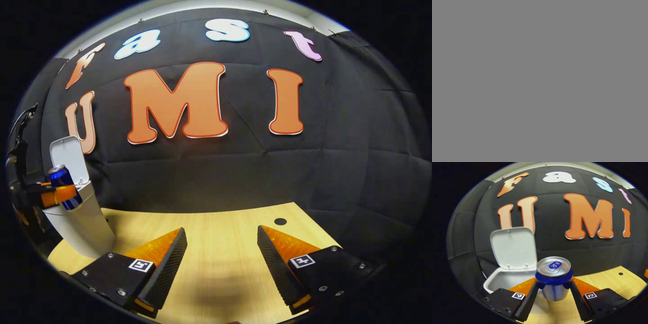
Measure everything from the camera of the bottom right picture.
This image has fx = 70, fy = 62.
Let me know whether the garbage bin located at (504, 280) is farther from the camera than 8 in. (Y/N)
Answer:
Y
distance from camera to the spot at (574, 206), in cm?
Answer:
31.8 cm.
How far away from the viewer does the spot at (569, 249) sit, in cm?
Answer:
Maybe 39.2 cm.
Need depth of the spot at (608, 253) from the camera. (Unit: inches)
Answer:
It's 13.6 in away.
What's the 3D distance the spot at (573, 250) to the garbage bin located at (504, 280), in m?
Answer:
Best guess: 0.458 m.
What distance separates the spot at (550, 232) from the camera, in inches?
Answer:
Approximately 15.1 in.
